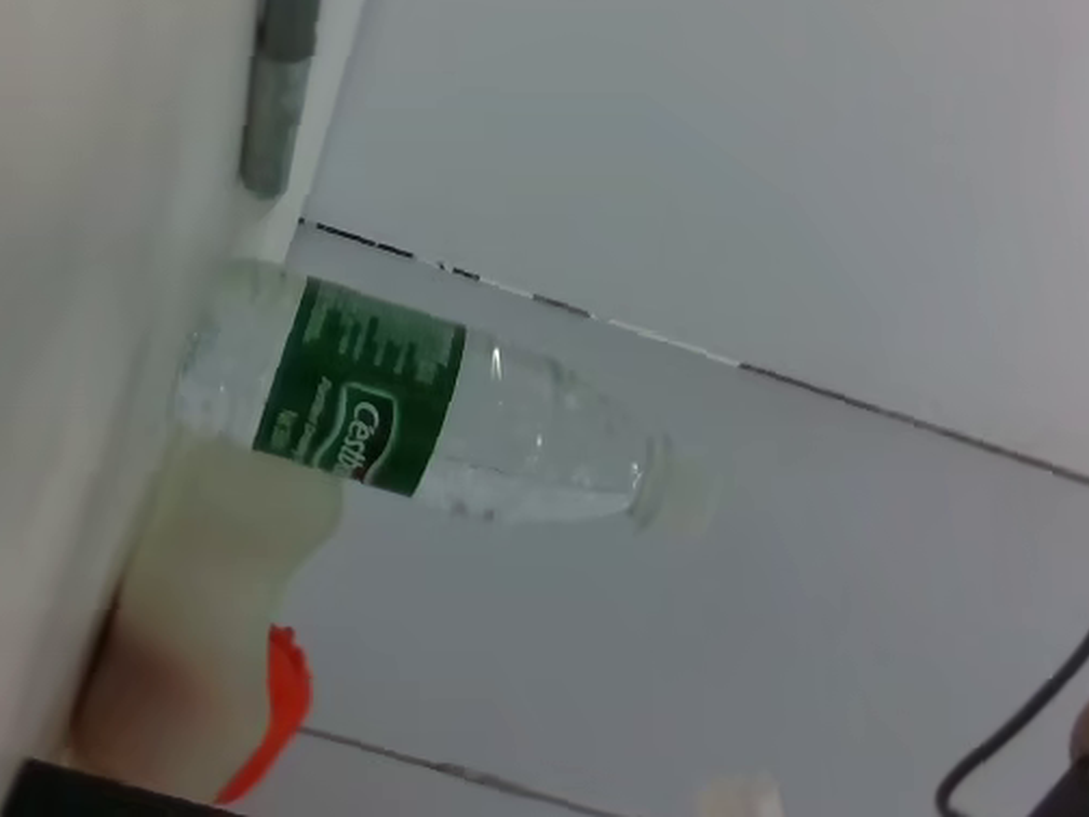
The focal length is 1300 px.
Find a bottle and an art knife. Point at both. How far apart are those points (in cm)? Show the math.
Bottle: pixel (437, 418), depth ≈ 40.0 cm
Art knife: pixel (277, 59), depth ≈ 31.5 cm
Difference in the image plane ≈ 10.0 cm
Depth difference = 40.0 - 31.5 = 8.5 cm
Total distance = √(difference in the image plane² + depth difference²) = √(10.0² + 8.5²) = 13.1 cm
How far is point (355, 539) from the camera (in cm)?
75.5
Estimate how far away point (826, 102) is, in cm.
86.9
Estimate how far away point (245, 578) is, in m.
0.416
